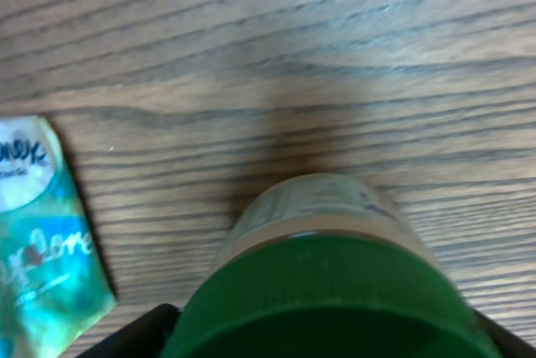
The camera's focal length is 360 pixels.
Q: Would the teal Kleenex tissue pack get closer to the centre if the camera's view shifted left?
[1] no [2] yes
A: 2
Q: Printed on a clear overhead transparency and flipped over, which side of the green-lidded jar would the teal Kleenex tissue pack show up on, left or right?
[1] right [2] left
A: 1
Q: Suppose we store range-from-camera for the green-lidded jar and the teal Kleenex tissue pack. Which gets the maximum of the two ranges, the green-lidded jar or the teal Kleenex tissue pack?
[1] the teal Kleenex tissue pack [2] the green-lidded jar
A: 1
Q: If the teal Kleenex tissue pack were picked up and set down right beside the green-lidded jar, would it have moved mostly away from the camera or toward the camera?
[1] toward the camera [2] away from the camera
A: 1
